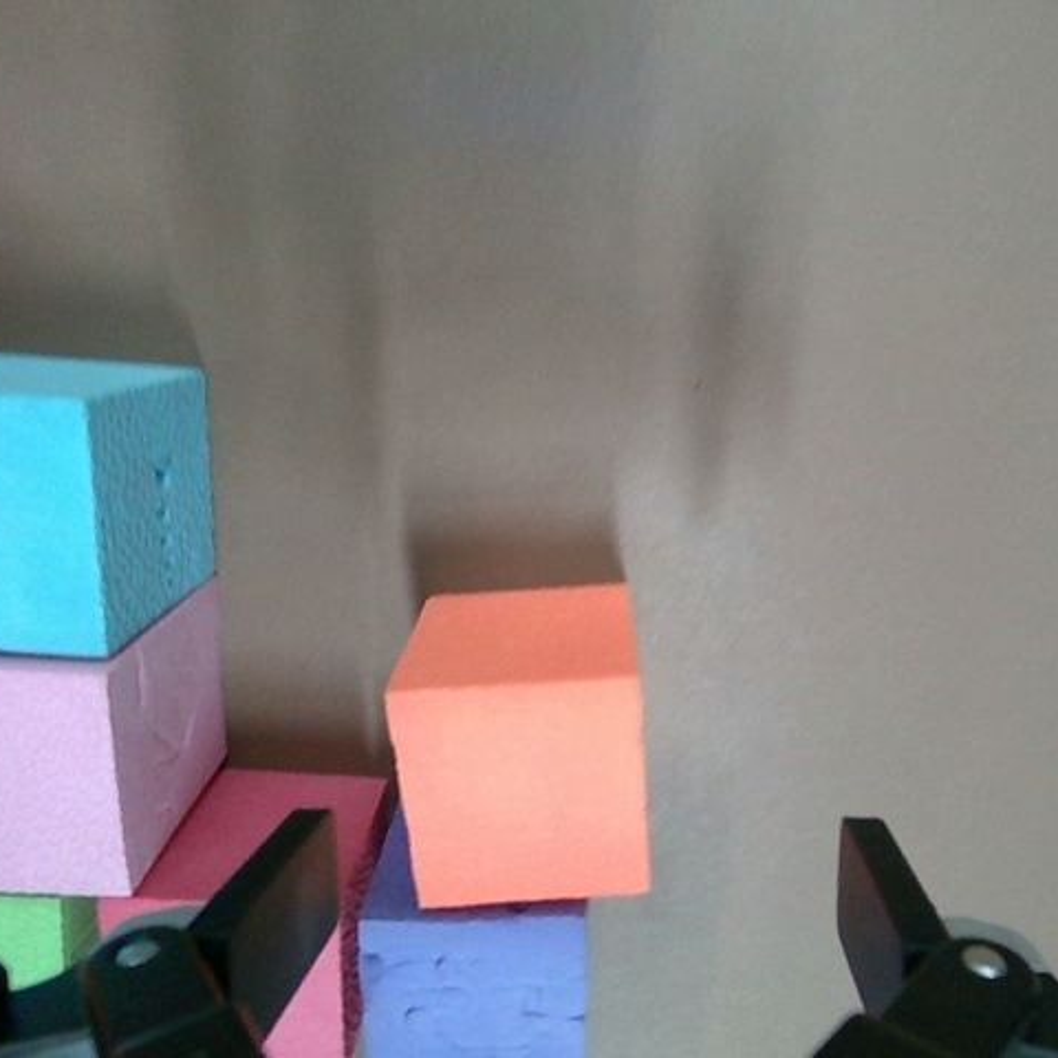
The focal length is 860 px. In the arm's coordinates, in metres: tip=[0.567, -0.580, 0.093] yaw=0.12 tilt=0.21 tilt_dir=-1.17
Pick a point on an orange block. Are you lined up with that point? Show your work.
Orange block: pixel (516, 684)
Where the gripper would land: (590, 791)
Gap right in the image ≈ -0.014 m
Gap up in the image ≈ 0.026 m
Image right, in the arm's axes = (cos(yaw), sin(yaw)) = (cos(0.12), sin(0.12)) = (0.993, 0.120)
Image up, in the arm's axes = (-sin(yaw), cos(yaw)) = (-0.120, 0.993)
Move = gap right * image right + gap up * image up = -0.014 * (0.993, 0.120) + 0.026 * (-0.120, 0.993) = (-0.017, 0.024) m
New position = tip + move = (0.567, -0.580) + (-0.017, 0.024) = (0.550, -0.556) m
Length of the move = sqrt((-0.017)^2 + 0.024^2) = 0.029 m
Lined up (within 0.02 m)? 0.029 >= 0.02, so no
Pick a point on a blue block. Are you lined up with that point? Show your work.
Blue block: pixel (71, 463)
Where the gripper would land: (590, 791)
Gap right in the image ≈ -0.105 m
Gap up in the image ≈ 0.072 m
Image right, in the arm's axes = (cos(yaw), sin(yaw)) = (cos(0.12), sin(0.12)) = (0.993, 0.120)
Image up, in the arm's axes = (-sin(yaw), cos(yaw)) = (-0.120, 0.993)
Move = gap right * image right + gap up * image up = -0.105 * (0.993, 0.120) + 0.072 * (-0.120, 0.993) = (-0.113, 0.059) m
New position = tip + move = (0.567, -0.580) + (-0.113, 0.059) = (0.454, -0.521) m
Length of the move = sqrt((-0.113)^2 + 0.059^2) = 0.127 m
Lined up (within 0.02 m)? 0.127 >= 0.02, so no
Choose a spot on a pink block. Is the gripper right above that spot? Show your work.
Pink block: pixel (71, 765)
Where the gripper would land: (590, 791)
Gap right in the image ≈ -0.119 m
Gap up in the image ≈ 0.002 m
Image right, in the arm's axes = (cos(yaw), sin(yaw)) = (cos(0.12), sin(0.12)) = (0.993, 0.120)
Image up, in the arm's axes = (-sin(yaw), cos(yaw)) = (-0.120, 0.993)
Move = gap right * image right + gap up * image up = -0.119 * (0.993, 0.120) + 0.002 * (-0.120, 0.993) = (-0.118, -0.012) m
New position = tip + move = (0.567, -0.580) + (-0.118, -0.012) = (0.449, -0.592) m
Length of the move = sqrt((-0.118)^2 + (-0.012)^2) = 0.119 m
Lined up (within 0.02 m)? 0.119 >= 0.02, so no
